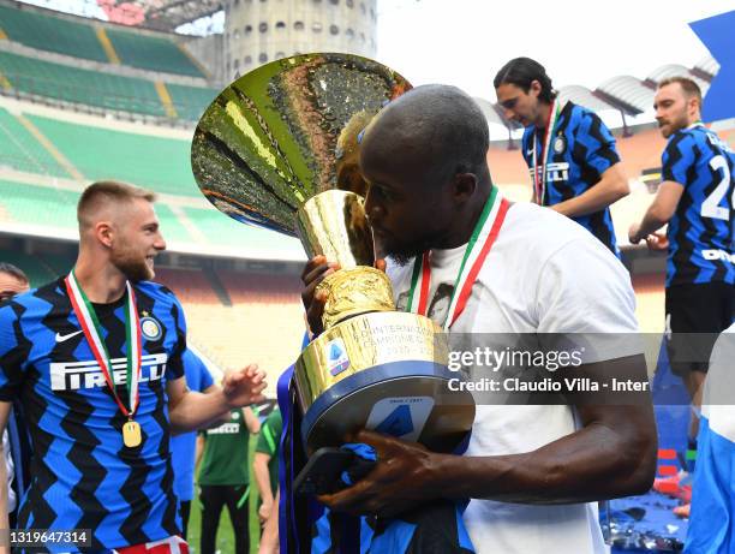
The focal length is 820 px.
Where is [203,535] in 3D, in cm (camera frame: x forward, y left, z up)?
(665, 132, -208)

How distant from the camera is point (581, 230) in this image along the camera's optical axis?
1.33 metres

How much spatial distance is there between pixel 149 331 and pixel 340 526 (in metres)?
2.03

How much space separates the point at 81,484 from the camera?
281cm

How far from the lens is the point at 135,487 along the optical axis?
2916mm

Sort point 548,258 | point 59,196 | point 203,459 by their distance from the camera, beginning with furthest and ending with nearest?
point 59,196 > point 203,459 > point 548,258

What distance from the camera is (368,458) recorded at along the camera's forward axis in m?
1.10

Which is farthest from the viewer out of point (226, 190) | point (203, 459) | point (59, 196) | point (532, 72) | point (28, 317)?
point (59, 196)

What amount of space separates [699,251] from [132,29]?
2985cm

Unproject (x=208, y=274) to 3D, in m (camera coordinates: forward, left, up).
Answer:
(24.95, 4.82, 0.07)

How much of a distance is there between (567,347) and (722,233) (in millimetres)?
3352

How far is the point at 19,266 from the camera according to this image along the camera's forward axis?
21.3 metres

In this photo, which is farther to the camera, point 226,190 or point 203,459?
point 203,459

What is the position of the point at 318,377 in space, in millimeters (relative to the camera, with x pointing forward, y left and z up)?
(1135, 67, -139)

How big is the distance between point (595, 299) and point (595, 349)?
2.9 inches

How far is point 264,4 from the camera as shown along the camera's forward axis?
31.6m

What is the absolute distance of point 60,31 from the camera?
28719 mm

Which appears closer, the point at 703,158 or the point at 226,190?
the point at 226,190

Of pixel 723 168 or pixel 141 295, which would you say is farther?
pixel 723 168

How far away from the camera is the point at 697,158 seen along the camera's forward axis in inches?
164

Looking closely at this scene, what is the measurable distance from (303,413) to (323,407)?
0.34 feet

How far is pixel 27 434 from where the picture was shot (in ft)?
9.86

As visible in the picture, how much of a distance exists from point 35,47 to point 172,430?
90.3 ft
